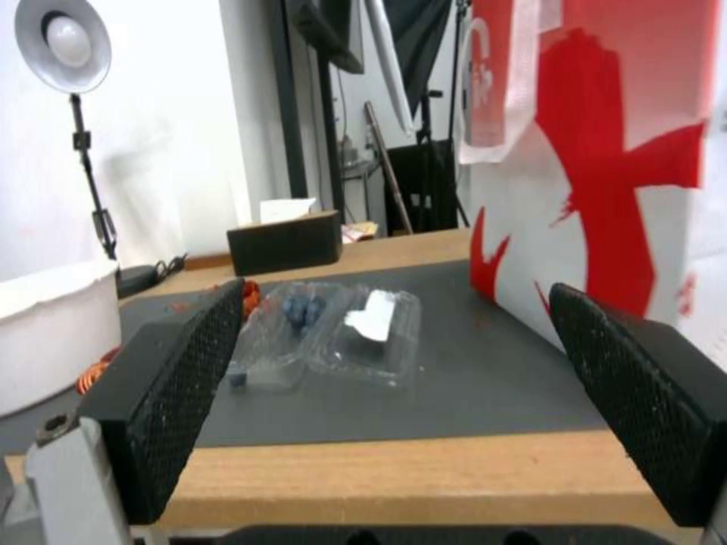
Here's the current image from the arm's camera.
* **range to the surface at (x=564, y=136) (mm):** 284
* **3D dist the surface at (x=203, y=256) to the surface at (x=700, y=465) (mm):** 961
* **distance from camera to the surface at (x=436, y=369) (mm):** 374
* **the surface at (x=256, y=63) vs the surface at (x=303, y=467) nearer camera:** surface at (x=303, y=467)
* **sensor-to-surface at (x=255, y=31) distance (mm):** 953
